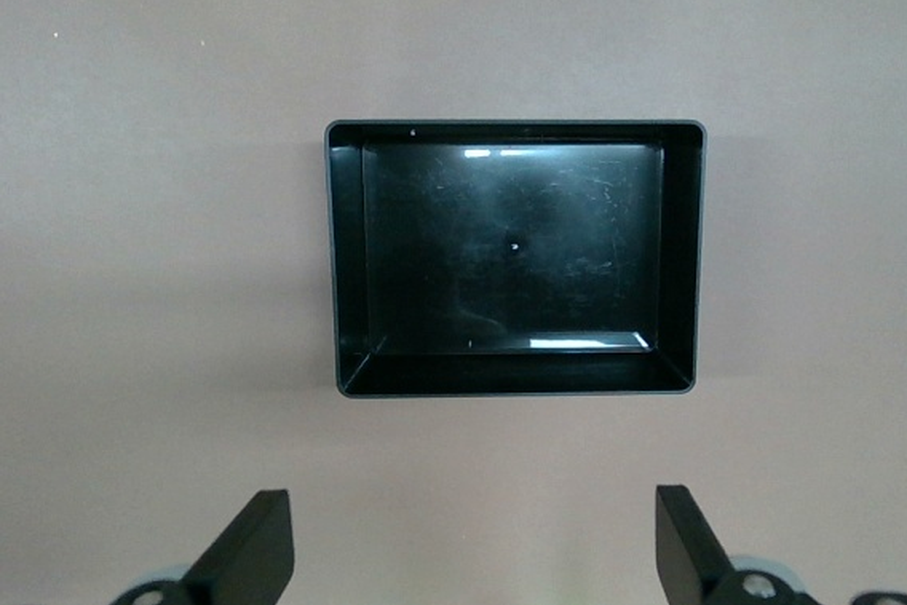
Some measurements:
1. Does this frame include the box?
Yes.
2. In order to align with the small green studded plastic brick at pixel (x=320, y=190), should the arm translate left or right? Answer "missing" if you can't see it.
missing
